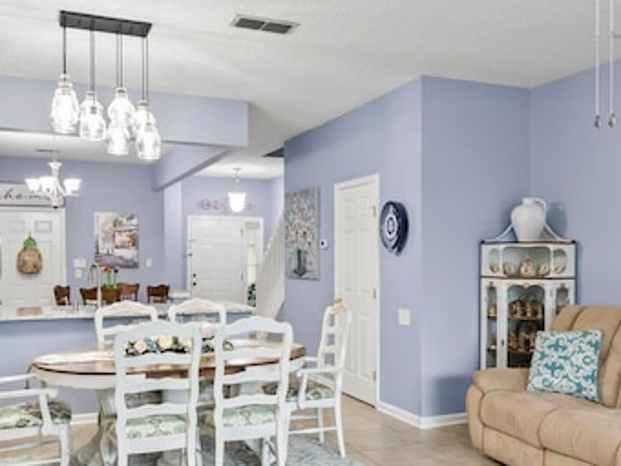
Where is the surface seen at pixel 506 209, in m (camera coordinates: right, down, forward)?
(1.63, -0.19, 5.50)

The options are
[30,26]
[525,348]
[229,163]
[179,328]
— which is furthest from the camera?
[229,163]

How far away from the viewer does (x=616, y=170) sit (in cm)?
475

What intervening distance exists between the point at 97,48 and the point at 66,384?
86.8 inches

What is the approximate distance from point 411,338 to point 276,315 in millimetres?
3557

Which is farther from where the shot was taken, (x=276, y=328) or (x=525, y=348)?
(x=525, y=348)

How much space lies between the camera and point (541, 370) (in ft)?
13.7

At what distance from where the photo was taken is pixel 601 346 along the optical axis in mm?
4149

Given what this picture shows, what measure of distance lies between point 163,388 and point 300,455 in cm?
130

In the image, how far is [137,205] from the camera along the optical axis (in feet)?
33.3

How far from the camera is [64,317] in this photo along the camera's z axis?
5364 millimetres

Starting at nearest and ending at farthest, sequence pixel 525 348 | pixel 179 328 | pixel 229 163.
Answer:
pixel 179 328, pixel 525 348, pixel 229 163

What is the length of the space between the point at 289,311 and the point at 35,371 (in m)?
4.35

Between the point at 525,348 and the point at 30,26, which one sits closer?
the point at 30,26

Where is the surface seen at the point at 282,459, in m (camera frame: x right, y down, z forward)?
(-0.16, 1.30, 3.81)

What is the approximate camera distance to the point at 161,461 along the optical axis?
13.8 feet

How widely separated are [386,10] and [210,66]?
1564 mm

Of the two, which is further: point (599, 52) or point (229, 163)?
point (229, 163)

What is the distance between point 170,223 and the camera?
411 inches

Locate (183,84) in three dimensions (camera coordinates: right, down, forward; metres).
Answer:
(-0.99, -1.16, 5.42)

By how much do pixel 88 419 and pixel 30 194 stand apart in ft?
16.4

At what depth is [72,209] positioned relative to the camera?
9803mm

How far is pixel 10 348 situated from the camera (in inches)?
208
